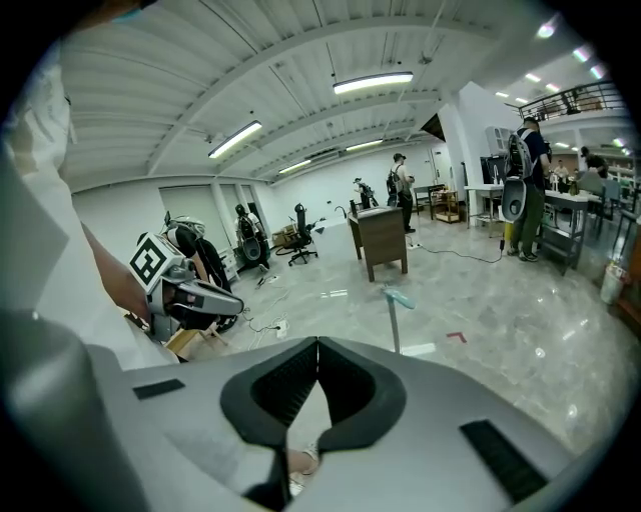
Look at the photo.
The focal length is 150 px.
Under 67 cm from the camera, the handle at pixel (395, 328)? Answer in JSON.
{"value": true}
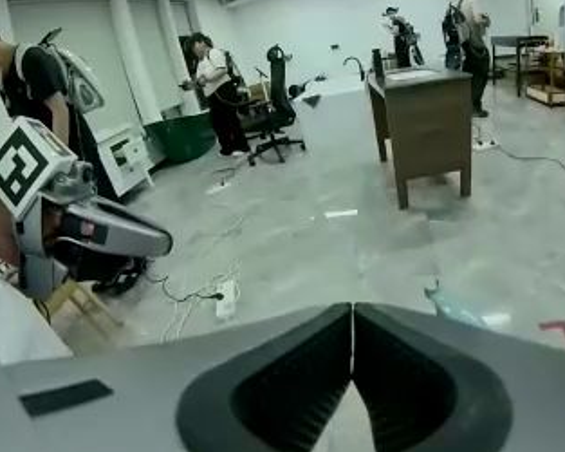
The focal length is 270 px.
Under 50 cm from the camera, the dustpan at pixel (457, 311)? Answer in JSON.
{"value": true}
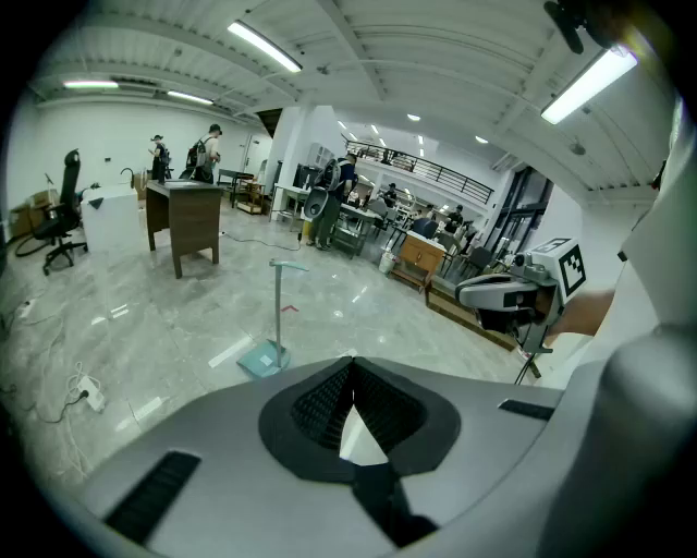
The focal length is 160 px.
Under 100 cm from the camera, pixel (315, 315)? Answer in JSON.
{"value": false}
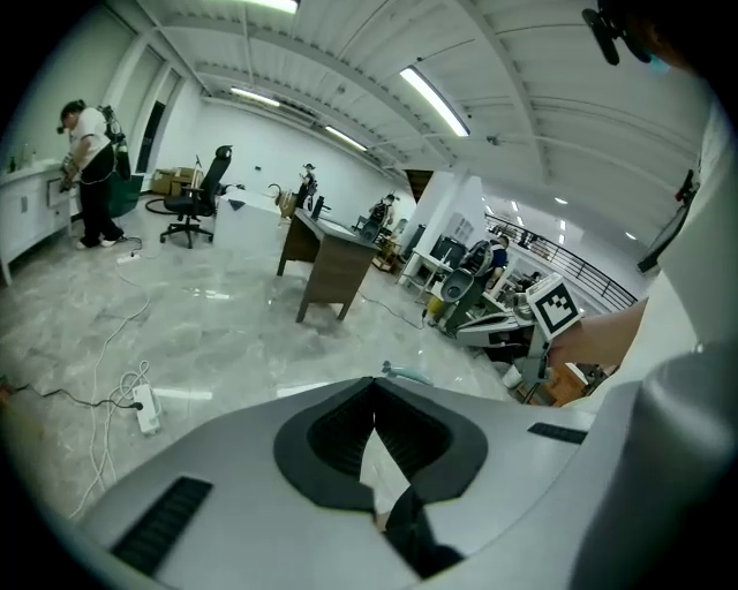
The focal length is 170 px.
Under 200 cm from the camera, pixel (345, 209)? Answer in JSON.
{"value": false}
